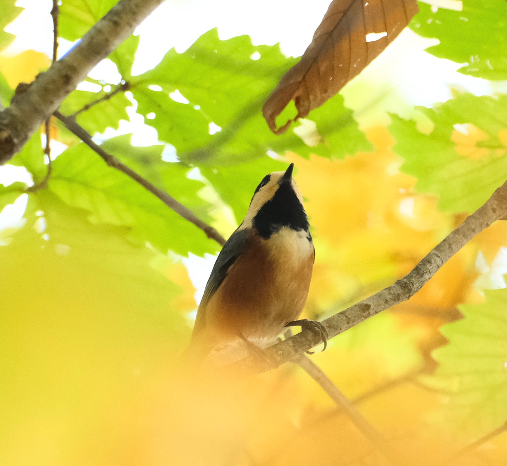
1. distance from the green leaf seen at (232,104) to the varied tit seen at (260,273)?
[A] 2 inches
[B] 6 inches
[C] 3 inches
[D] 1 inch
C
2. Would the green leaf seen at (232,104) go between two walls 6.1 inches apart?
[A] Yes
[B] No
A
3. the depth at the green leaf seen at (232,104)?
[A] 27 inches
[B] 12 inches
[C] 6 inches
B
